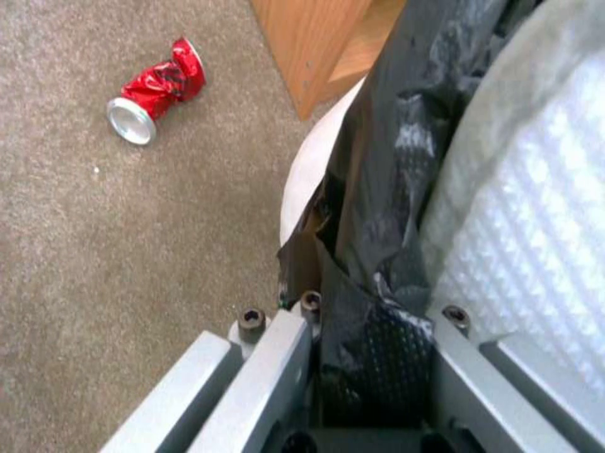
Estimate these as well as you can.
more distant of pixel 401,302 / the crushed red can at 154,92 ... crushed red can at 154,92
more distant of pixel 124,298 / pixel 516,394 ... pixel 124,298
more distant of pixel 89,107 / pixel 363,69 ... pixel 363,69
pixel 344,29 observed depth (inches) ... 14.4
